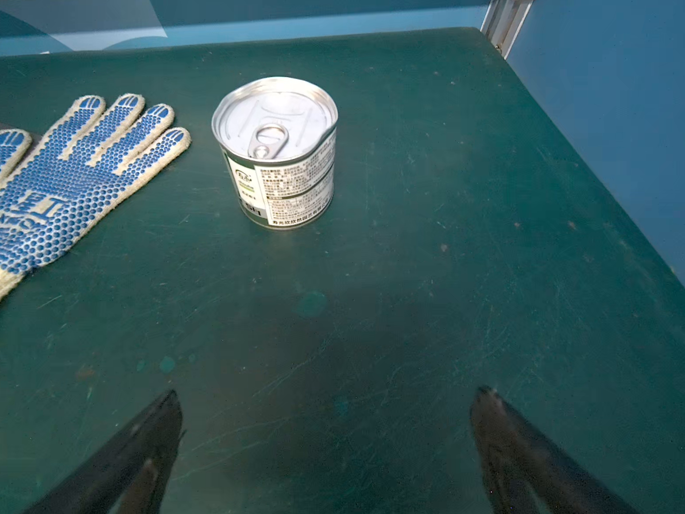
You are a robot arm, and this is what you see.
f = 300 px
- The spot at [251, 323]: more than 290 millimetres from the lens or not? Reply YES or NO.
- NO
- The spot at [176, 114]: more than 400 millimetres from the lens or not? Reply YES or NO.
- NO
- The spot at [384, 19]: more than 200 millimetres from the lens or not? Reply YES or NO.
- YES
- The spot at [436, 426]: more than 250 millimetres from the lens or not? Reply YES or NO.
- NO
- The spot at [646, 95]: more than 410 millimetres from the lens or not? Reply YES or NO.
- NO
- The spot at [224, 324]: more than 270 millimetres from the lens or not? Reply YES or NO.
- NO
